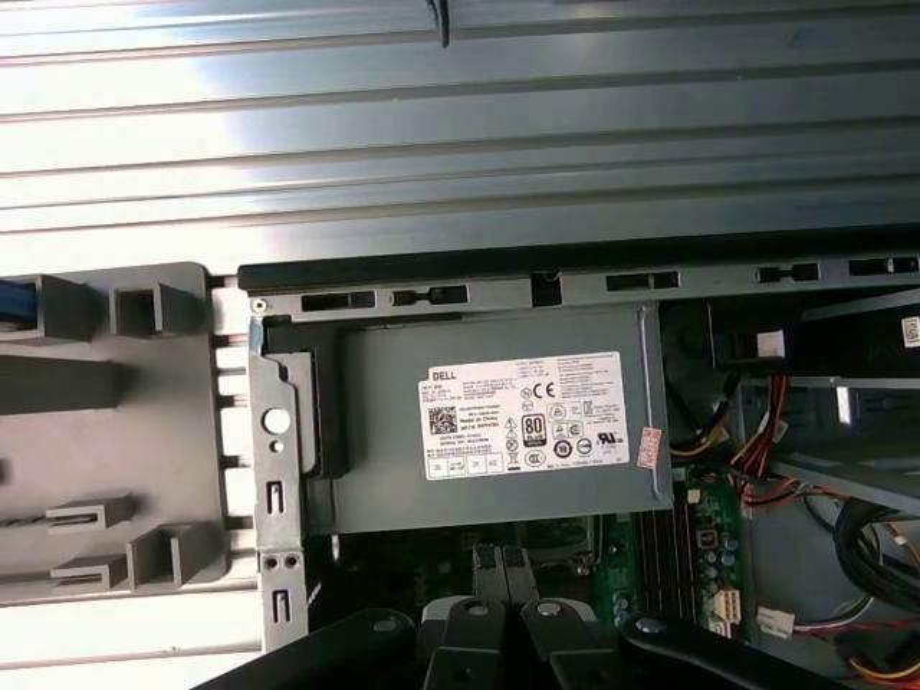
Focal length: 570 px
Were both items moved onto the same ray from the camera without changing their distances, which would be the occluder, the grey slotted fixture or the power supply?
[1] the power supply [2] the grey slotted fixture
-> 1
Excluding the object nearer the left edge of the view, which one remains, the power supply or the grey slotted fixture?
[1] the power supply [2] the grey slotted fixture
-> 1
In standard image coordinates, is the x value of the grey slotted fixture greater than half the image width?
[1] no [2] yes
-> 1
